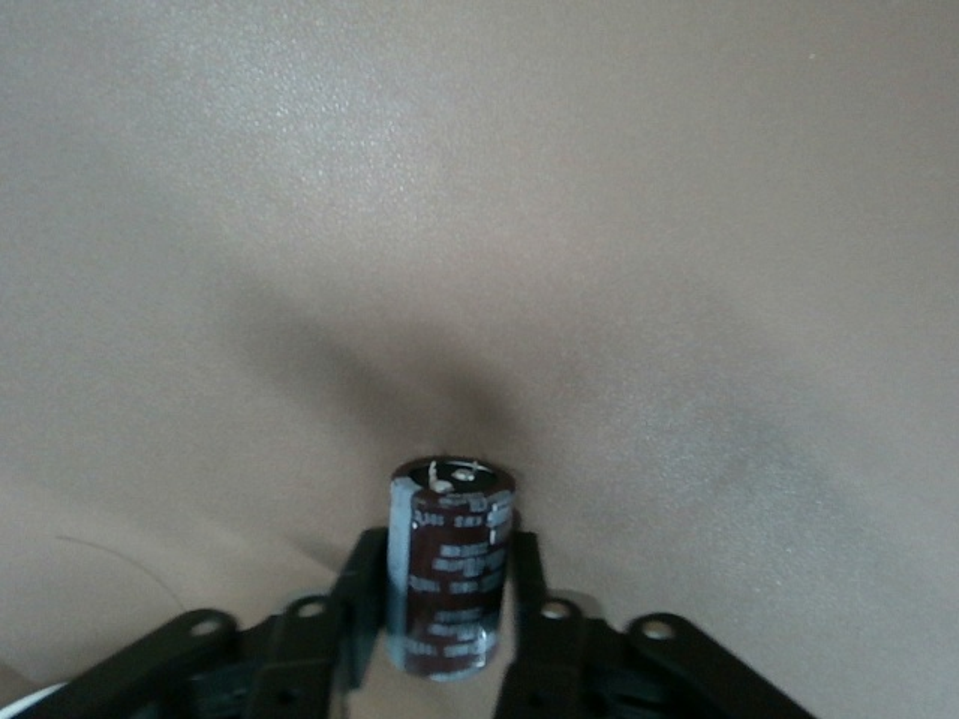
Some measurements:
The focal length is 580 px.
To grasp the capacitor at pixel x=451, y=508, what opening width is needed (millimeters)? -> 28 millimeters
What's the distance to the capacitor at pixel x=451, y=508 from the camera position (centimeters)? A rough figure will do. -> 13 centimeters
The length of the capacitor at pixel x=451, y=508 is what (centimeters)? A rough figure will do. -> 5 centimeters
